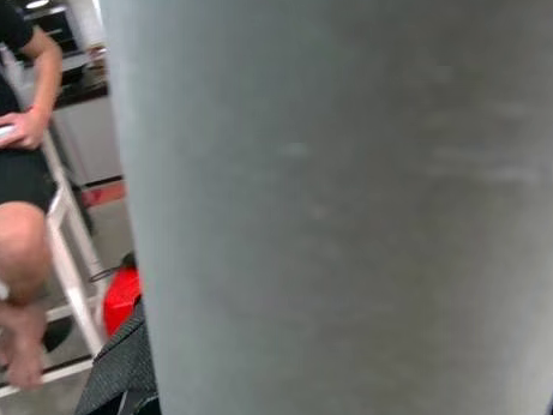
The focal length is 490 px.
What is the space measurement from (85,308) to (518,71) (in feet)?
3.780

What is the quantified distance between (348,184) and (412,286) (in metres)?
0.011

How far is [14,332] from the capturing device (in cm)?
107.9

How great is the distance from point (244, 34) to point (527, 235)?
2.8 centimetres

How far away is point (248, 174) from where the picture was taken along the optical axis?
0.041 meters

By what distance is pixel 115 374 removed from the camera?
69 mm

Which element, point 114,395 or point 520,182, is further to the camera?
point 114,395

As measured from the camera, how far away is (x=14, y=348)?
3.579ft

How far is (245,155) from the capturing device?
4.0 centimetres

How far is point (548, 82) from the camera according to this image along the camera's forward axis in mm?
38

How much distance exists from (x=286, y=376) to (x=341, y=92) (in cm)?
2.8

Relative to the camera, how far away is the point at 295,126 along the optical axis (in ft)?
0.126

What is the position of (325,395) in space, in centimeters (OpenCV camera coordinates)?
(0.5, 1.9, 4.9)

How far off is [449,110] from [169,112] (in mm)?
23

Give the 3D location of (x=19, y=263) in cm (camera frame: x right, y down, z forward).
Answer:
(-51.2, 11.1, 94.3)

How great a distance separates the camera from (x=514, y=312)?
45mm

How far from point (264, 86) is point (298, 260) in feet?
0.050

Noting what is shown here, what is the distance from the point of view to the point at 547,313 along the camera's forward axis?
0.047m

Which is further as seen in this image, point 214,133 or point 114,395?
point 114,395

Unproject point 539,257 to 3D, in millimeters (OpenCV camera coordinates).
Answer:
(23, 4, 43)
